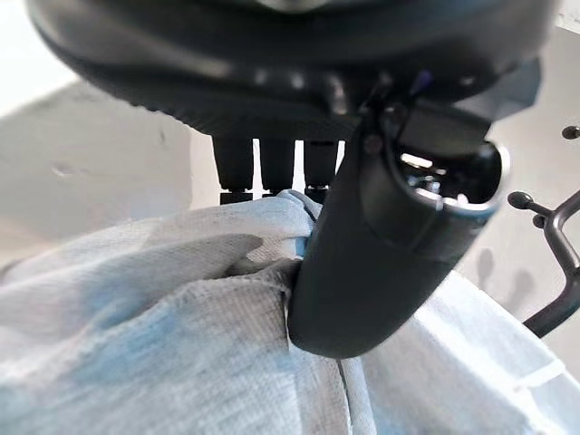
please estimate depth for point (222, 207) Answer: 99 mm
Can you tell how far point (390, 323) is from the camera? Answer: 77 mm
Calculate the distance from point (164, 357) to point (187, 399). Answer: 13 mm
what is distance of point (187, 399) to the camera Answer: 78 mm
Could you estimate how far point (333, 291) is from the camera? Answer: 74 mm
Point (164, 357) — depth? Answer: 79 mm
